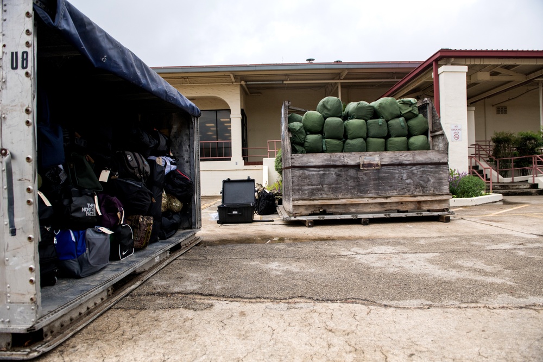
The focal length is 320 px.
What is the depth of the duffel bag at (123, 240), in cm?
346.5
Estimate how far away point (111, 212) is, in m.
3.38
